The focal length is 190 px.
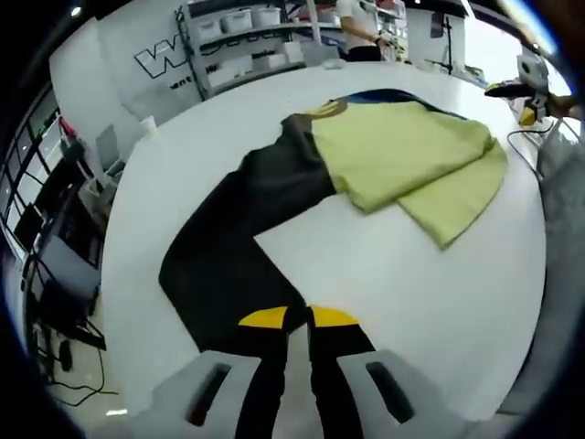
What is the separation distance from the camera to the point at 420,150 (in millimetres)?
211

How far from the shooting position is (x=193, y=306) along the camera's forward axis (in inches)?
5.22

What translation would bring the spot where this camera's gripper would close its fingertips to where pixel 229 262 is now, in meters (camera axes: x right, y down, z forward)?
(-0.054, -0.014, 0.032)

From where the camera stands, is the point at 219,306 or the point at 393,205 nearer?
the point at 219,306

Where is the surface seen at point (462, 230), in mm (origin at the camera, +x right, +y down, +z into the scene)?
(158, 11, 133)

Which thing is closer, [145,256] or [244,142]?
[145,256]

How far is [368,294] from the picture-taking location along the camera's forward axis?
0.12 meters

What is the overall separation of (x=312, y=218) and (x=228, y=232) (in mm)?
79

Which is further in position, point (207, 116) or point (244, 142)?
point (207, 116)

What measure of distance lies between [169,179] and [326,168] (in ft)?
0.86

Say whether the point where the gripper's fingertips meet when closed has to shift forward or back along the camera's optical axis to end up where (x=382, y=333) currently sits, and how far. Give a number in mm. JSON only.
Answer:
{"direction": "back", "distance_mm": 20}

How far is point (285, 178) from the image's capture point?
0.682 ft

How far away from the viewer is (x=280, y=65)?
1765mm

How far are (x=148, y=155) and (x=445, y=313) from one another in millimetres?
670

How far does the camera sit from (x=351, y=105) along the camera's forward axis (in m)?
0.34

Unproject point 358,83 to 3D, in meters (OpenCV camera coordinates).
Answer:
(0.207, -0.446, 0.502)

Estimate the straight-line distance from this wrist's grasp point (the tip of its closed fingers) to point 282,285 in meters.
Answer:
0.01

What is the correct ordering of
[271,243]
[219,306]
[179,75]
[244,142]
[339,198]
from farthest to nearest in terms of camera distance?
[179,75] > [244,142] > [339,198] > [271,243] > [219,306]

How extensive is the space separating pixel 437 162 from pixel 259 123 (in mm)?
323

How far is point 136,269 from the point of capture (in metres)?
0.17

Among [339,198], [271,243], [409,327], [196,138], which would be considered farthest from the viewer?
[196,138]

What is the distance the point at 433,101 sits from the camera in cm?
37.1

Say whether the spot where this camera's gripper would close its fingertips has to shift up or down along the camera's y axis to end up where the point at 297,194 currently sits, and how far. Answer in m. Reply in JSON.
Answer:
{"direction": "up", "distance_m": 0.075}

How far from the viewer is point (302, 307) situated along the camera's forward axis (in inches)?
4.88

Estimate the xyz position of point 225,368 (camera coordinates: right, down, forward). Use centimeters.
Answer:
(-2.6, 5.4, 5.2)

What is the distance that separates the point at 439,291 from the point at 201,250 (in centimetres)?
20.7

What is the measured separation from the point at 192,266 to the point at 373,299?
153 mm
